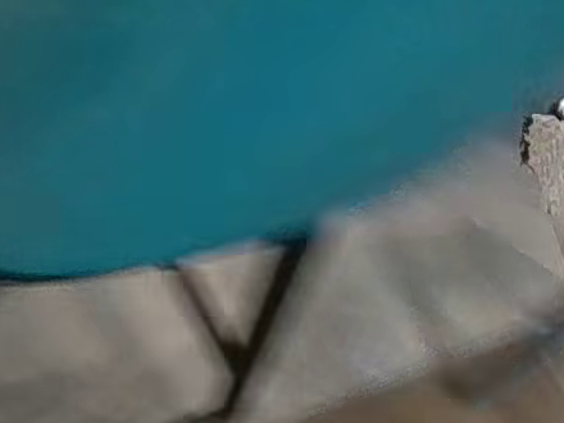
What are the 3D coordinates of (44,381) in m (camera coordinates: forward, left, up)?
(0.903, 0.265, -0.189)

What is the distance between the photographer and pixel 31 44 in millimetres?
226

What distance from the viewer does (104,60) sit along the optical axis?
0.767 ft

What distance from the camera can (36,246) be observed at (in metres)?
0.322

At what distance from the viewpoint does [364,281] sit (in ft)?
4.032

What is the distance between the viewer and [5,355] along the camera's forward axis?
2.950ft

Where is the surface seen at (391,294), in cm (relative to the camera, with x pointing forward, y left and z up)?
(123.9, -15.0, -11.7)

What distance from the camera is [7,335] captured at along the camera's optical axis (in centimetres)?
91.4

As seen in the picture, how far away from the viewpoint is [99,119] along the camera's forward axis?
259 mm

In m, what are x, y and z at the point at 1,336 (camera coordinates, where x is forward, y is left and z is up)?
(0.910, 0.317, -0.142)

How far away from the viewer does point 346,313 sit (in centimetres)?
117.6

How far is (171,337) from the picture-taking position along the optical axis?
3.345 ft
